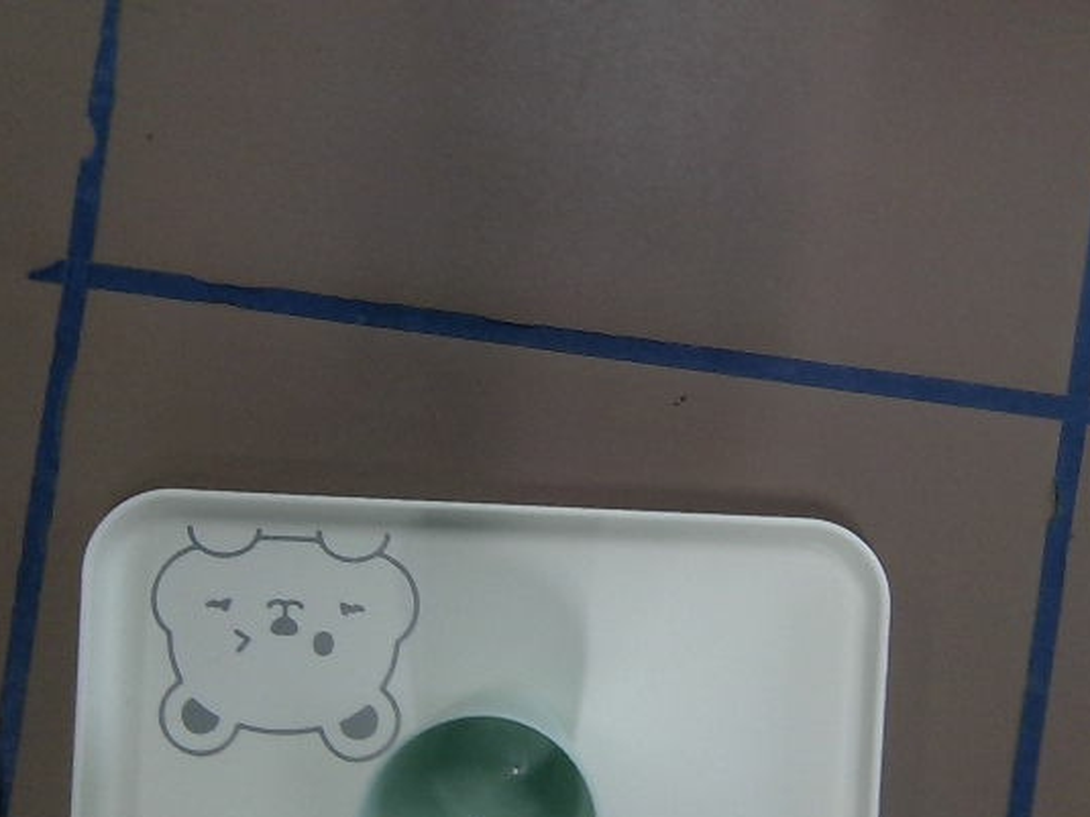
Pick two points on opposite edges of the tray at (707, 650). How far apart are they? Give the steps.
True span ≈ 31.0 cm
Opposite edges: (75, 731), (879, 767)
Span in pixels = sqrt((879 - 75)^2 + (767 - 731)^2) = 805 px
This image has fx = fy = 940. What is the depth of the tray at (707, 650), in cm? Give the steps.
Depth = focal length * true span / span in pixels = 940 * 31.0 / 805 = 36.2 cm
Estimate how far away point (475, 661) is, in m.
0.37
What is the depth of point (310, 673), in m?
0.37
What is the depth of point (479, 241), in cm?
37.2
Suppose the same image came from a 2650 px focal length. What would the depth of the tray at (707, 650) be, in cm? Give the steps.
Depth = focal length * true span / span in pixels = 2650 * 31.0 / 805 = 102.0 cm
